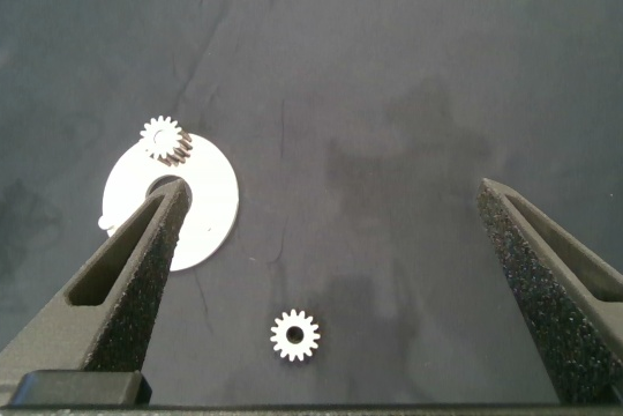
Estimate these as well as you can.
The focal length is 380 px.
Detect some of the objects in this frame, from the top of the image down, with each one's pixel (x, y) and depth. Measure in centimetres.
- small white gear: [162, 138], 34.9 cm
- white round disc: [211, 180], 36.6 cm
- small white gear: [295, 335], 32.4 cm

